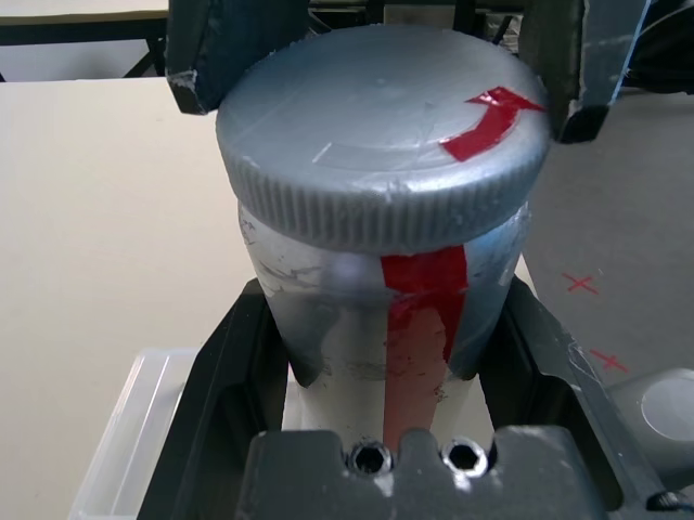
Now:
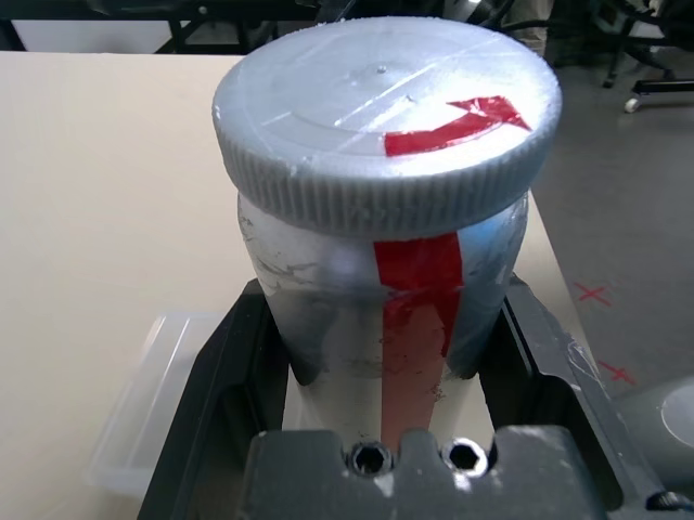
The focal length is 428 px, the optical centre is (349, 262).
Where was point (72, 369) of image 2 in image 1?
[54, 415]
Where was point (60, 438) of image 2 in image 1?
[44, 487]
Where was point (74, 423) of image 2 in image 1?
[58, 470]
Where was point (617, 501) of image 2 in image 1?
on the gripper
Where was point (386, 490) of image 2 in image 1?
on the gripper
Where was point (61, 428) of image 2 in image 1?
[44, 477]
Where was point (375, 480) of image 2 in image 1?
on the gripper
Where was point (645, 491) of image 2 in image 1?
on the gripper
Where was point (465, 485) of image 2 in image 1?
on the gripper
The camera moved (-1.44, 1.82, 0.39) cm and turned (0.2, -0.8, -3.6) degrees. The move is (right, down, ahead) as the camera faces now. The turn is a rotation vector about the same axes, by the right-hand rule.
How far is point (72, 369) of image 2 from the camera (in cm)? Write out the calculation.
Same point in image 1: (54, 415)
Lens distortion: small
With the camera's turn undone = (54, 415) rotated by (-0.2, 0.8, 3.6) degrees = (53, 397)
Parallax in y = 397 − 369 = 28 px
Pixels from centre = 397 − 262 = 135 px
Depth = (focal length × move down − pixels from centre × move ahead) / parallax = (428 × 1.82 − 135 × 0.39) / 28 = (778.96 − 52.65) / 28 = 726.31 / 28 = 25.9 cm
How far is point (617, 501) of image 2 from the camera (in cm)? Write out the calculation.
Same point in image 1: it moves with the camera, so can't triangulate
Depth ≈ 6.8 cm
